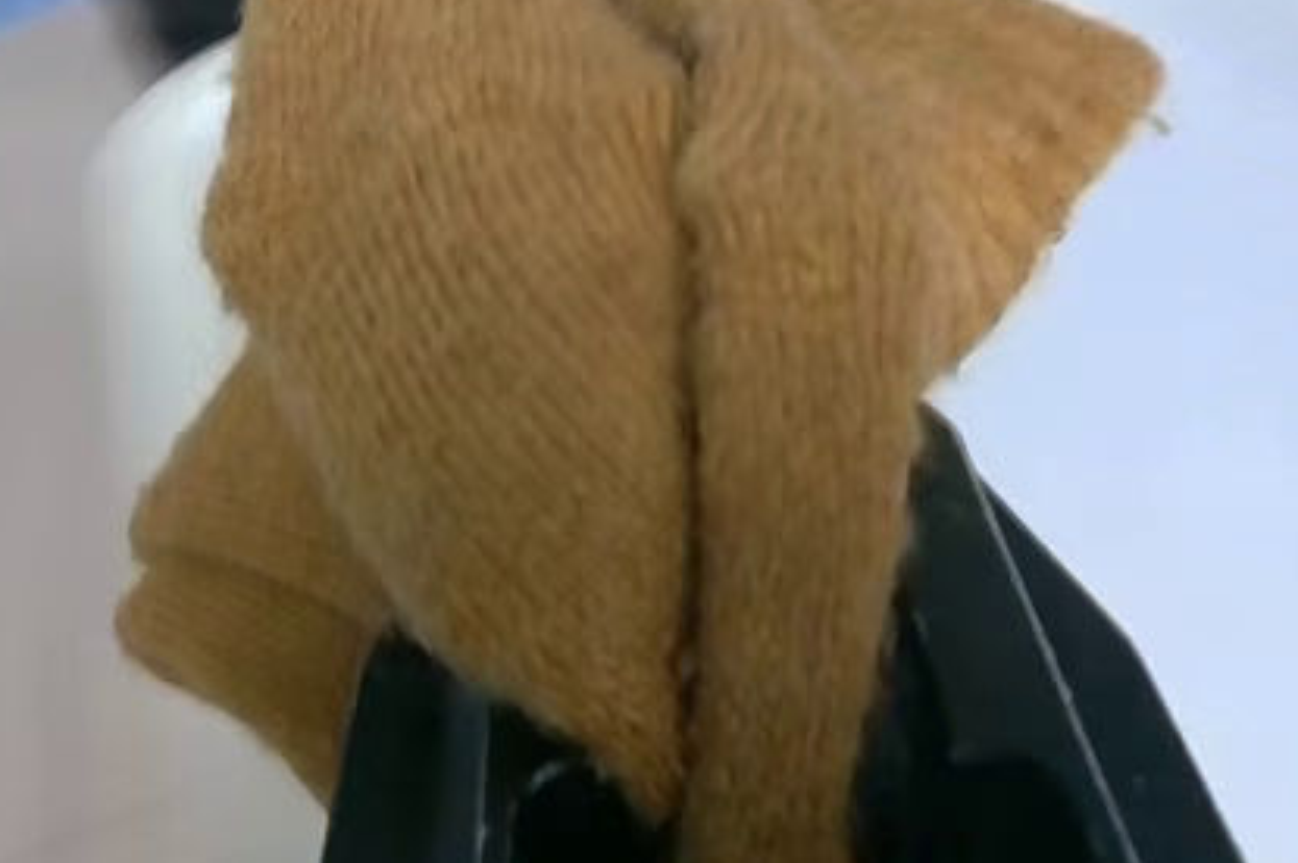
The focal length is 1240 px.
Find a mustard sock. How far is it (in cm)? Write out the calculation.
Location: (611, 314)
Endpoints: (220, 287), (909, 532)
Span in pixels = sqrt((909 - 220)^2 + (532 - 287)^2) = 731 px
Real span ≈ 3.7 cm
Depth = focal length * real span / span in pixels = 1240 * 3.7 / 731 = 6.3 cm
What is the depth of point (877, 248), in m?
0.060
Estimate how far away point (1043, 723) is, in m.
0.056
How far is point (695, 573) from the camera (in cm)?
6.0
